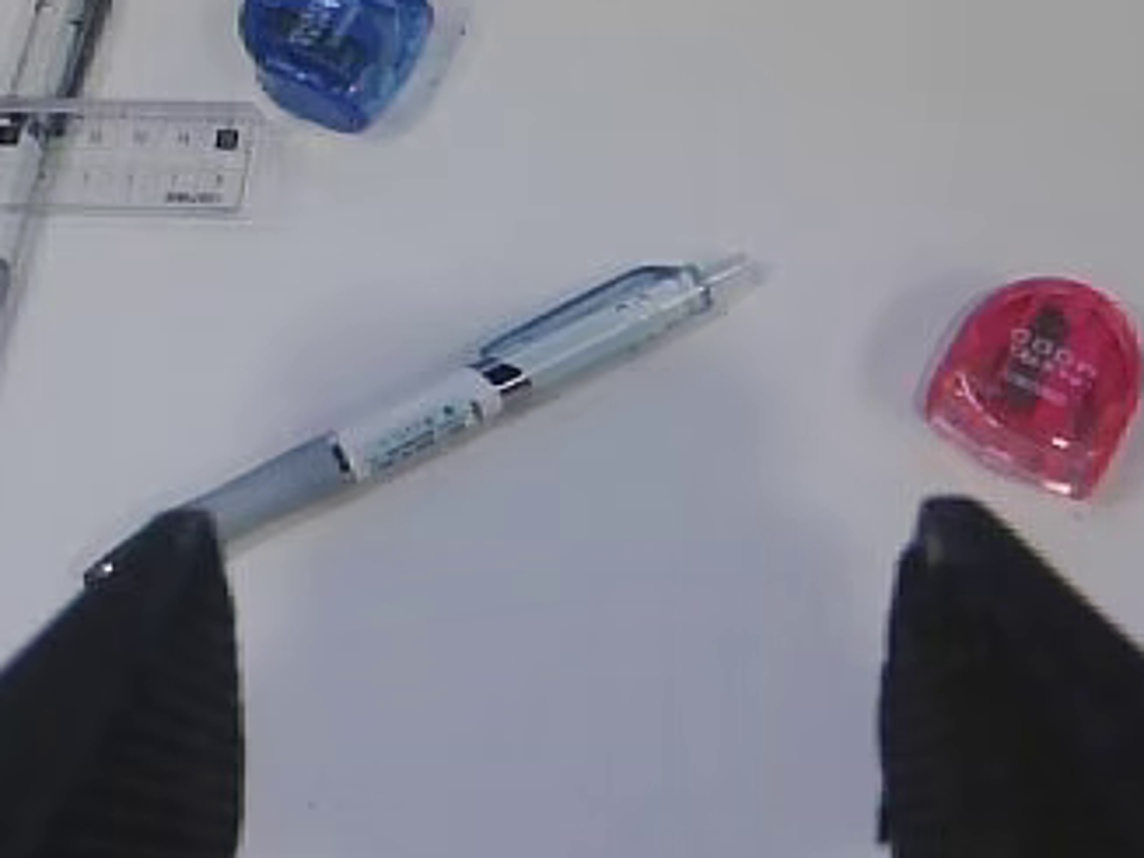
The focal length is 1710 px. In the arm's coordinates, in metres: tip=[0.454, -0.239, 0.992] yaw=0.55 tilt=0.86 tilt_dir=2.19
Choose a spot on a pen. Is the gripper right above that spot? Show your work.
Pen: pixel (460, 418)
Where the gripper would land: (624, 817)
Error right in the picture ≈ -0.032 m
Error up in the picture ≈ 0.077 m
Picture right, in the arm's axes = (cos(yaw), sin(yaw)) = (cos(0.55), sin(0.55)) = (0.853, 0.523)
Picture up, in the arm's axes = (-sin(yaw), cos(yaw)) = (-0.523, 0.853)
Move = error right · picture right + error up · picture up = -0.032 · (0.853, 0.523) + 0.077 · (-0.523, 0.853) = (-0.068, 0.049) m
Goal = tip + move = (0.454, -0.239) + (-0.068, 0.049) = (0.386, -0.190) m
Length of the move = √((-0.068)² + 0.049²) = 0.084 m
Lined up (within 0.02 m)? 0.084 ≥ 0.02, so no
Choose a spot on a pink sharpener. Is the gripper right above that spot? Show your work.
Pink sharpener: pixel (1040, 390)
Where the gripper would land: (624, 817)
Error right in the picture ≈ 0.084 m
Error up in the picture ≈ 0.076 m
Picture right, in the arm's axes = (cos(yaw), sin(yaw)) = (cos(0.55), sin(0.55)) = (0.853, 0.523)
Picture up, in the arm's axes = (-sin(yaw), cos(yaw)) = (-0.523, 0.853)
Move = error right · picture right + error up · picture up = 0.084 · (0.853, 0.523) + 0.076 · (-0.523, 0.853) = (0.032, 0.109) m
Goal = tip + move = (0.454, -0.239) + (0.032, 0.109) = (0.486, -0.130) m
Length of the move = √(0.032² + 0.109²) = 0.114 m
Lined up (within 0.02 m)? 0.114 ≥ 0.02, so no
